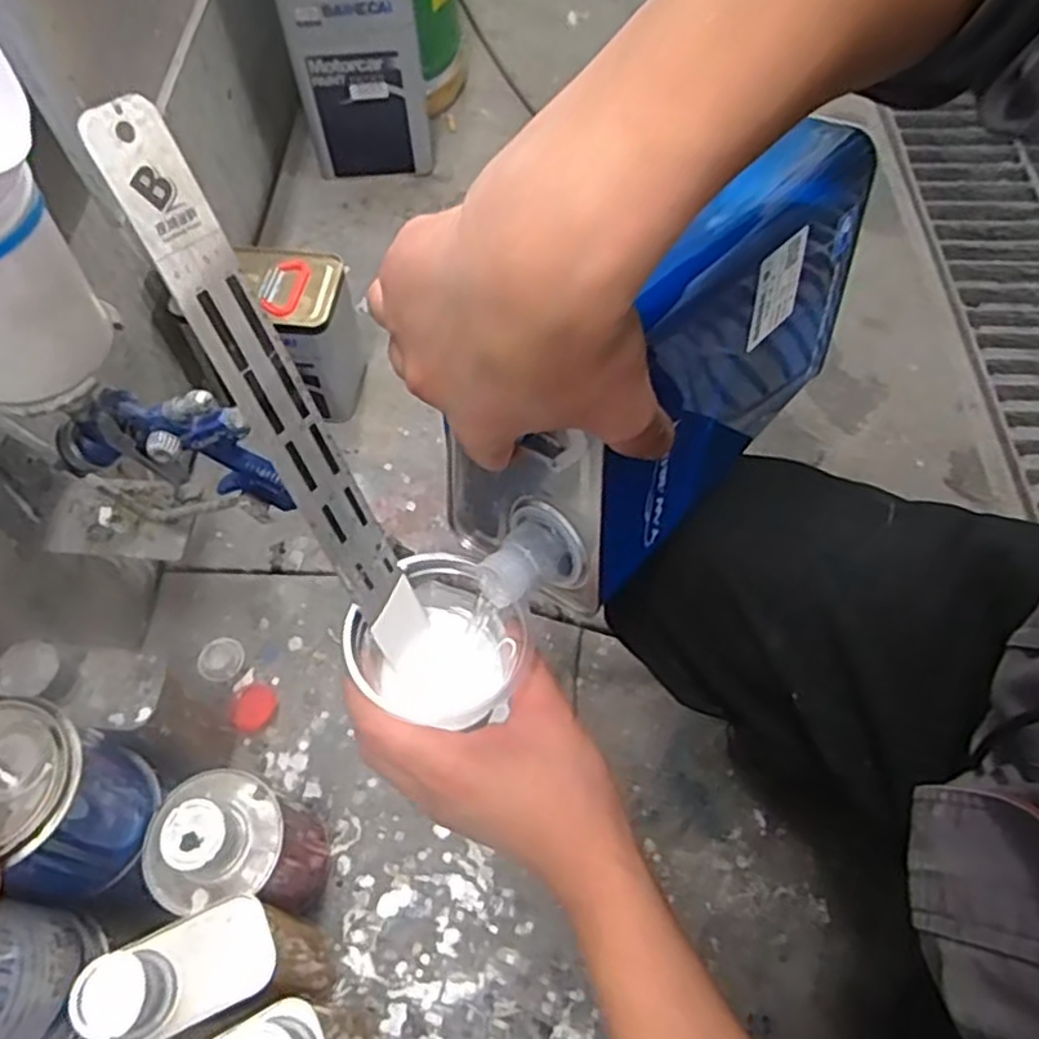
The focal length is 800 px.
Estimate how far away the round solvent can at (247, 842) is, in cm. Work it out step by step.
Endpoints: (142, 847), (330, 848)
Actual span ≈ 14.7 cm
Span in the image = √((330 − 142)² + (848 − 847)²) = 188 px
Depth = focal length × actual span / span in the image = 800 × 14.7 / 188 = 62.6 cm
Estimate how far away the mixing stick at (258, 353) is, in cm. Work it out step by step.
Endpoints: (106, 103), (414, 642)
Actual span ≈ 27.4 cm
Span in the image = √((414 − 106)² + (642 − 103)²) = 621 px
Depth = focal length × actual span / span in the image = 800 × 27.4 / 621 = 35.3 cm
